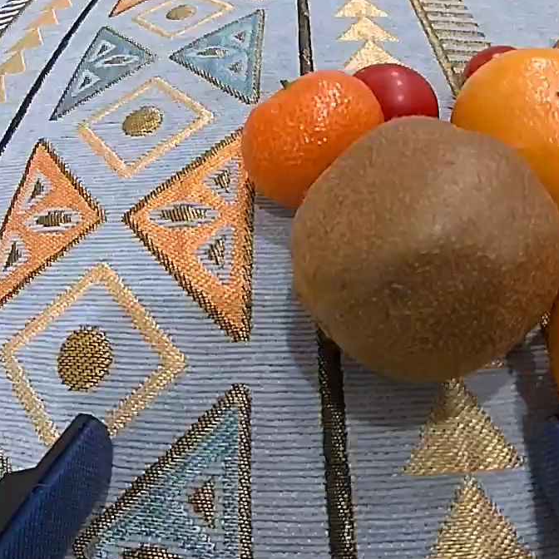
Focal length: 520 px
Prompt: Tell me if the kiwi at (431,241) is wider than 12cm. Reply YES or NO.
Response: NO

